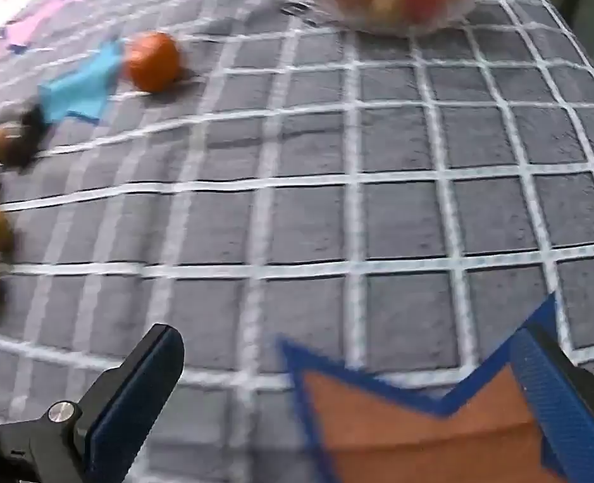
How far does the spot at [231, 262] lie from the point of view of this shot?
Answer:
15.6 cm
Could you check if the spot at [123, 37] is closer to the camera than 50 cm?
Answer:
yes
How far into the scene is the spot at [241, 307], counting from the camera?
Answer:
14.6 cm
